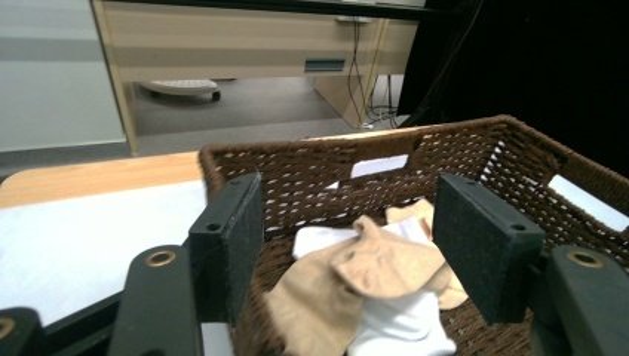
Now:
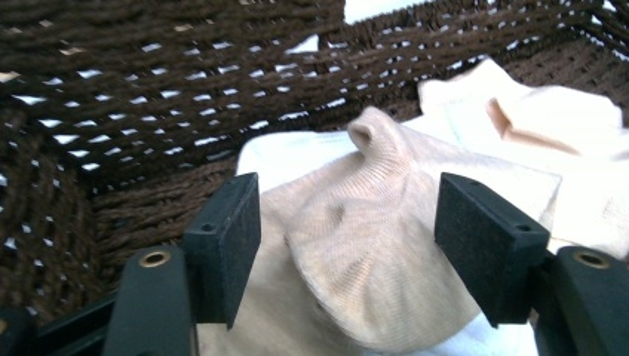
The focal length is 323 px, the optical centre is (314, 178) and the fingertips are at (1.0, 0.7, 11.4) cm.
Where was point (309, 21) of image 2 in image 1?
[336, 176]
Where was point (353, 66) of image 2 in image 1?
[353, 196]
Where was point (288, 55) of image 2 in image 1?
[324, 189]
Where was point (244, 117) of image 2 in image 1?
[295, 217]
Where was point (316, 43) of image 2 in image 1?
[337, 185]
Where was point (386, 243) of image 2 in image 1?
[372, 265]
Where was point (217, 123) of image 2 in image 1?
[282, 219]
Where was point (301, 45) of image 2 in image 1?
[331, 185]
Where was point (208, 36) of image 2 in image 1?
[295, 179]
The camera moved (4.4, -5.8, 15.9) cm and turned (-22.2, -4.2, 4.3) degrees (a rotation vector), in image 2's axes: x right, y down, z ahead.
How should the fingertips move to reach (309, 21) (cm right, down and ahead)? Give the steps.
In image 1: (336, 176)
Lens distortion: small
Corrected for the turn = (336, 176) rotated by (22.2, 4.2, -4.3) degrees = (358, 40)
Disparity in x = 358 − 309 = 49 px
Pixels from centre = 358 − 314 = 44 px
Depth = (focal length × move right − pixels from centre × move ahead) ÷ disparity = (323 × 4.4 − 44 × 15.9) ÷ 49 = (1421.2 − 699.6) ÷ 49 = 721.6 ÷ 49 = 14.7 cm
Right of the camera = (x − centre x) × depth ÷ focal length = (309 − 314) × 14.7 ÷ 323 = -0.2 cm
Down from the camera = (y − centre y) × depth ÷ focal length = (21 − 178) × 14.7 ÷ 323 = -7.1 cm
From the fingertips = (right, down, depth) − fingertips = (-0.2, -7.1, 14.7) − (1.0, 0.7, 11.4) = (-1.2, -7.8, 3.3) cm
If I closed now, would that point be between the fingertips? no
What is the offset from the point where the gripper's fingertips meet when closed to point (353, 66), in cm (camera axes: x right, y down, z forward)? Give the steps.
In image 1: (353, 196)
Lens distortion: small
Corrected for the turn = (353, 196) rotated by (22.2, 4.2, -4.3) degrees = (377, 62)
Disparity in x = 377 − 353 = 24 px
Pixels from centre = 377 − 314 = 63 px
Depth = (focal length × move right − pixels from centre × move ahead) ÷ disparity = (323 × 4.4 − 63 × 15.9) ÷ 24 = (1421.2 − 1001.7) ÷ 24 = 419.5 ÷ 24 = 17.5 cm
Right of the camera = (x − centre x) × depth ÷ focal length = (353 − 314) × 17.5 ÷ 323 = 2.1 cm
Down from the camera = (y − centre y) × depth ÷ focal length = (66 − 178) × 17.5 ÷ 323 = -6.1 cm
From the fingertips = (right, down, depth) − fingertips = (2.1, -6.1, 17.5) − (1.0, 0.7, 11.4) = (1.1, -6.8, 6.1) cm
If I closed now, would that point be between the fingertips? no
